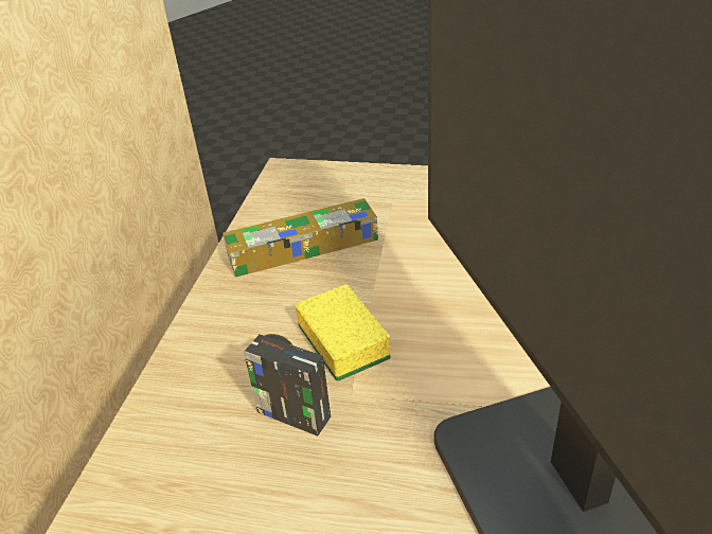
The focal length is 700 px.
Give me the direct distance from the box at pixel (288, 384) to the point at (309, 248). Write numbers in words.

twenty-nine centimetres

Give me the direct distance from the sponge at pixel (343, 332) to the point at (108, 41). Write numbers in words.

forty-nine centimetres

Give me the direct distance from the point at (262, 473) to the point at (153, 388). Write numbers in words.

seventeen centimetres

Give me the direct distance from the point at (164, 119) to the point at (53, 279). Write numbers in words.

thirty-four centimetres

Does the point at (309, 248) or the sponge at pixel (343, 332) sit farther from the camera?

the point at (309, 248)

